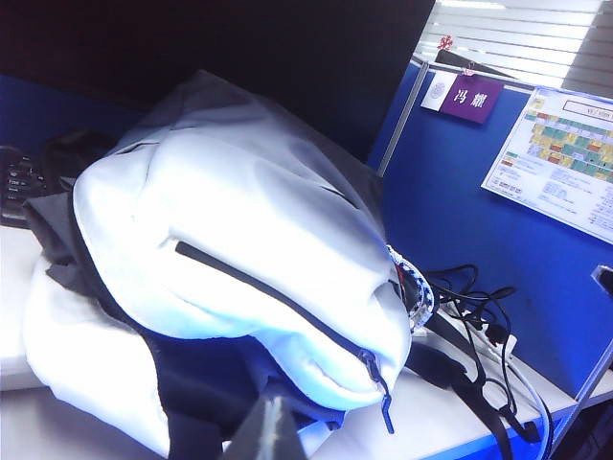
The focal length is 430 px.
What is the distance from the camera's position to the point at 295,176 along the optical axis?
44.4 cm

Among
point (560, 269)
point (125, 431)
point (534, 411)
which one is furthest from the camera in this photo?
point (560, 269)

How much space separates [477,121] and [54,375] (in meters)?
0.862

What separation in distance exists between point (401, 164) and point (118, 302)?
0.857 meters

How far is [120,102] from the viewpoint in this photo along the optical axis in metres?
0.558

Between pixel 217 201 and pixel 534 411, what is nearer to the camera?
pixel 217 201

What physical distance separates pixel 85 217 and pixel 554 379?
75.7 cm

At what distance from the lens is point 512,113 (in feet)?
2.756

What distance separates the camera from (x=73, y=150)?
550mm

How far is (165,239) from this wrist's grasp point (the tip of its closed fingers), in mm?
226

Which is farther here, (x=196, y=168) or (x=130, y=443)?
(x=196, y=168)

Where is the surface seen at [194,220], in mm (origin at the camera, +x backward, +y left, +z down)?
(-330, 91, -8)

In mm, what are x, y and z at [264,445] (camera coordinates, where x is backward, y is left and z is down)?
(-84, 10, 41)

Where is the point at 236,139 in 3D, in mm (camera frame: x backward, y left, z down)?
(-438, 79, -92)

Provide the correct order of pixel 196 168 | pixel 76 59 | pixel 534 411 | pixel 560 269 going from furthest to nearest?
1. pixel 560 269
2. pixel 534 411
3. pixel 76 59
4. pixel 196 168

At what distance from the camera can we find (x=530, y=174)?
2.633ft

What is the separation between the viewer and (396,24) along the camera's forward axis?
701 mm

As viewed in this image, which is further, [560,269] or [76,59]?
[560,269]

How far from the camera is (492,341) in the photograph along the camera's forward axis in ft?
2.413

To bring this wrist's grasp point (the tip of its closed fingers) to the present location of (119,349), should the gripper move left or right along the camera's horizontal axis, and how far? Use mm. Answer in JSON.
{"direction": "left", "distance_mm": 116}

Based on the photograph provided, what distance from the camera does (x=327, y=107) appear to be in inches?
28.09

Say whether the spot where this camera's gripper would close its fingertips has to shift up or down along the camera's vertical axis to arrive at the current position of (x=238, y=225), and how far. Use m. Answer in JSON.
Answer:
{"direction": "up", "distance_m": 0.042}

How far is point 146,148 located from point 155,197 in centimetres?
8.2

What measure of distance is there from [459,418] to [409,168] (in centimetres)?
62.2

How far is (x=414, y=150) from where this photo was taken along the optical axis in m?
1.019

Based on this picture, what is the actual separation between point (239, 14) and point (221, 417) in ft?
1.622

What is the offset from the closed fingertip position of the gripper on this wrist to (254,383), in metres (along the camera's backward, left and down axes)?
(-0.244, 0.038, 0.081)
